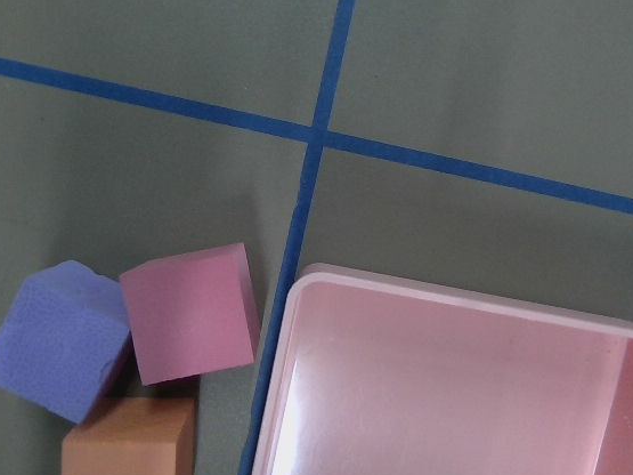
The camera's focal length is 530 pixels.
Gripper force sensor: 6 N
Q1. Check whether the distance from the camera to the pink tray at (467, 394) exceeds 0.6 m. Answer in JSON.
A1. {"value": false}

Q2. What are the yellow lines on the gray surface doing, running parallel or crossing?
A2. They cross, but they're blue, not yellow.

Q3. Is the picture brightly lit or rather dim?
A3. Rather dim

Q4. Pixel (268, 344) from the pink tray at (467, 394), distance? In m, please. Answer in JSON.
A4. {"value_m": 0.135}

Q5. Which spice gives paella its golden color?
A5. Saffron

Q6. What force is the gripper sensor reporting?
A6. The gripper force sensor reads 6 N.

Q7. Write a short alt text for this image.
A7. Three colored blocks sit beside a pink tray on a gray surface marked with blue lines.

